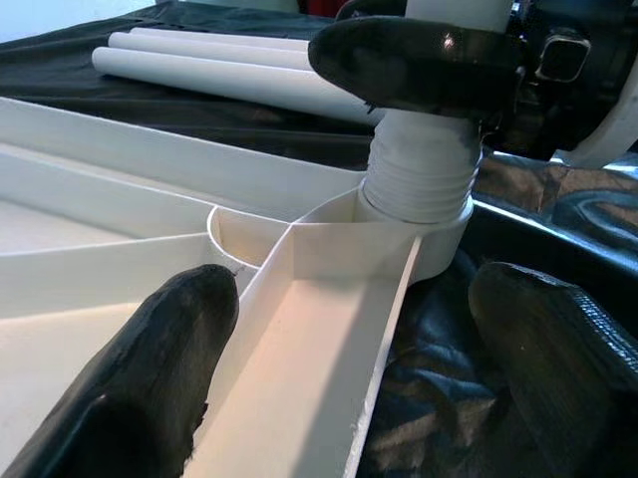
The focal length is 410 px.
### Looking at this photo, what's the depth of the spot at pixel (478, 433)? Round it.
5 inches

### Quick one: depth of the spot at pixel (592, 23)? Round it.
5 inches

### Say whether the spot at pixel (356, 236) sits closer to the lens than the spot at pixel (230, 308) does.
nope

### In this picture, how far from the camera is the spot at pixel (356, 255)? Round it.
7 inches

### What's the camera depth reading for the spot at pixel (448, 107)? Round it.
5 inches

### What's the distance from my viewpoint to the spot at pixel (165, 336)? Round it.
3 inches

### Please compute the straight-line distance between the spot at pixel (165, 336) and the spot at pixel (478, 433). Round it.
4 inches

